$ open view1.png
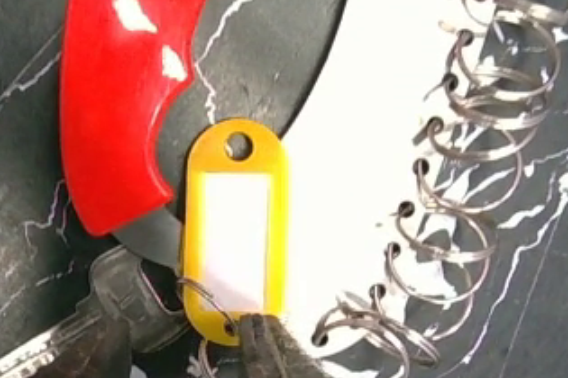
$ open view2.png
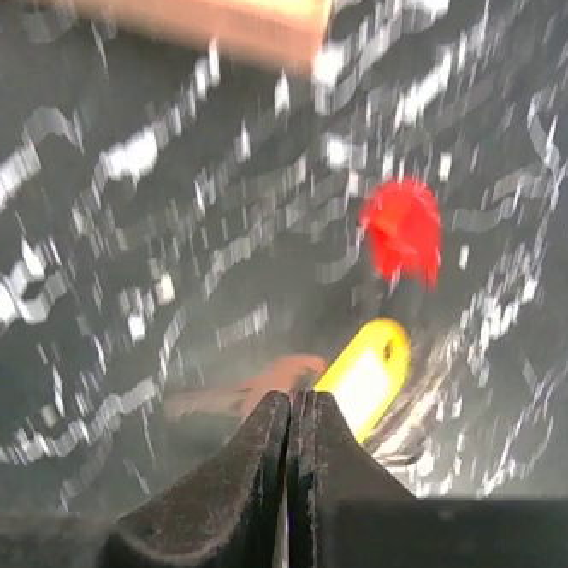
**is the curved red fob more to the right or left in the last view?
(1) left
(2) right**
(2) right

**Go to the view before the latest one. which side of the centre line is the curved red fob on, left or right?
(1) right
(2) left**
(2) left

